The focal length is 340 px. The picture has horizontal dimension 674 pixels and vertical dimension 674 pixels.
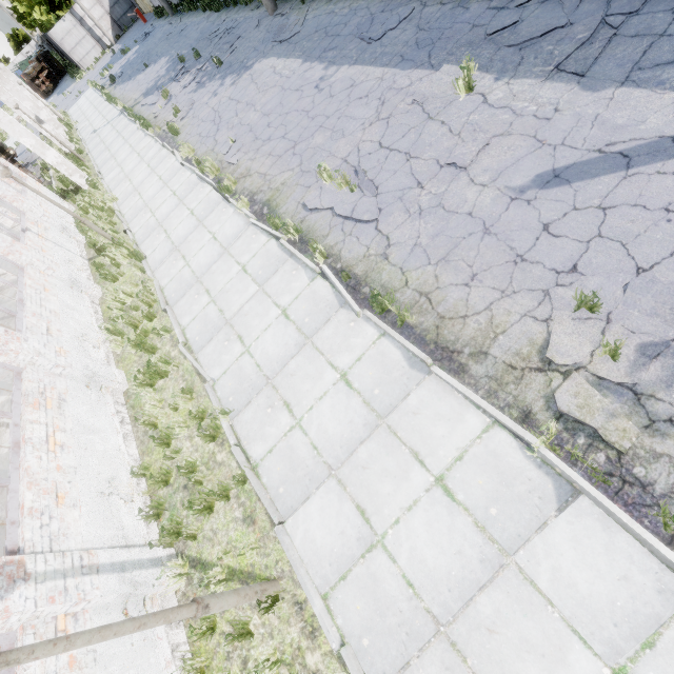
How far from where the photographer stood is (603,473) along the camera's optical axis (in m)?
3.38

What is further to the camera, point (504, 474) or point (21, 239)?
point (21, 239)

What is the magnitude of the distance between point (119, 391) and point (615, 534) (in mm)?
8861

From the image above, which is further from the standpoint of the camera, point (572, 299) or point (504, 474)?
point (572, 299)

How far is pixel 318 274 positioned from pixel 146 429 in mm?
4626

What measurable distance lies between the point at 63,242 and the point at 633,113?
15725mm

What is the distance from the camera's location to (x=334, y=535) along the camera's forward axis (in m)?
4.28

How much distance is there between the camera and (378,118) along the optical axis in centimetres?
781

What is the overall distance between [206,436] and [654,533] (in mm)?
5716

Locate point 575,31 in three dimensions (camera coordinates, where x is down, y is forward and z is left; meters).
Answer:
(-5.48, 6.03, -4.27)

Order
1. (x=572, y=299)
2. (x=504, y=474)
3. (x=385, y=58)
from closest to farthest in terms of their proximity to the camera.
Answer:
(x=504, y=474), (x=572, y=299), (x=385, y=58)

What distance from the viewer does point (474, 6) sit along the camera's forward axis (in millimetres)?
7973

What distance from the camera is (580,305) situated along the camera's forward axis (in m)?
4.03

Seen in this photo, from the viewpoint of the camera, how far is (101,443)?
6.15 m

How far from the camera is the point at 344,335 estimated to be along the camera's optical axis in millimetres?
5590

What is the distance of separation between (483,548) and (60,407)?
710 cm

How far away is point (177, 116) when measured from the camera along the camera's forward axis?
14.8m

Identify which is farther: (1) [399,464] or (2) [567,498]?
(1) [399,464]

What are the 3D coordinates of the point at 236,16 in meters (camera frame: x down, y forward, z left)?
(-16.77, 17.62, 5.26)

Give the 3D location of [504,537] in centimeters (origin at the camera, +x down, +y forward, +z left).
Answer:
(210, 353, -176)

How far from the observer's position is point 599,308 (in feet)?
12.6

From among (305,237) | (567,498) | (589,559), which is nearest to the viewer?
(589,559)

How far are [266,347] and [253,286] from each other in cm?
165
